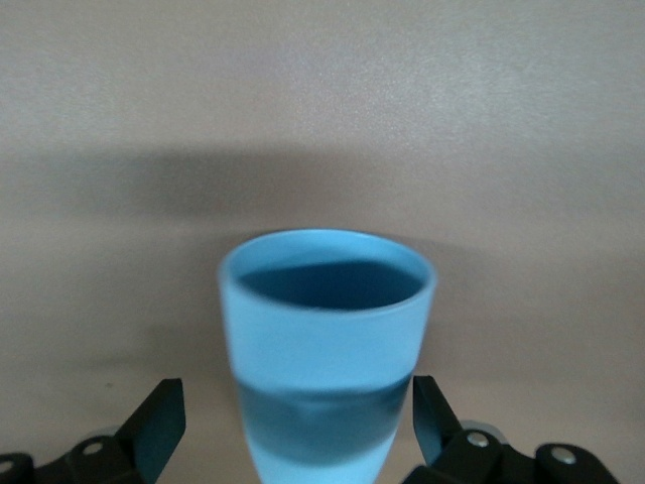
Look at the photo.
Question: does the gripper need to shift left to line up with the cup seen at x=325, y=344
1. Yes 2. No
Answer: 2

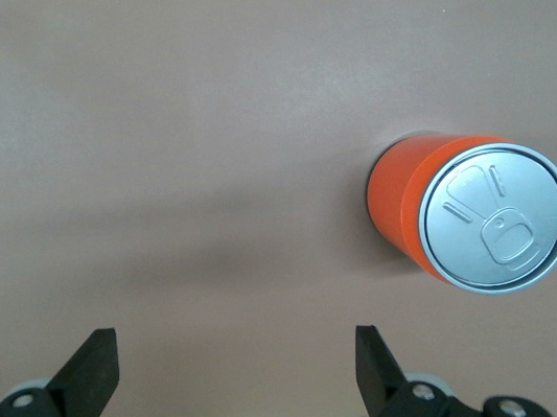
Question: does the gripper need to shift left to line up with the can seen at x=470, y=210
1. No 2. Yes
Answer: 1

